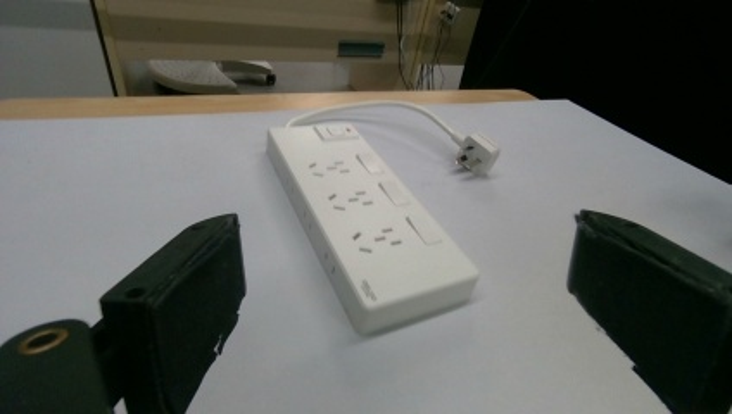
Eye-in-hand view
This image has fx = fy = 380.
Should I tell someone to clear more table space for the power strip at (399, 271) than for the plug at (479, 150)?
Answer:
yes
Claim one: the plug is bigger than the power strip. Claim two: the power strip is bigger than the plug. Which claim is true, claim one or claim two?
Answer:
claim two
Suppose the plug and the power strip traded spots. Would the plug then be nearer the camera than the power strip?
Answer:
yes
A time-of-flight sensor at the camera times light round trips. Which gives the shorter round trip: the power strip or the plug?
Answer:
the power strip
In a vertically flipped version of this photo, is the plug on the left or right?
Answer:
right
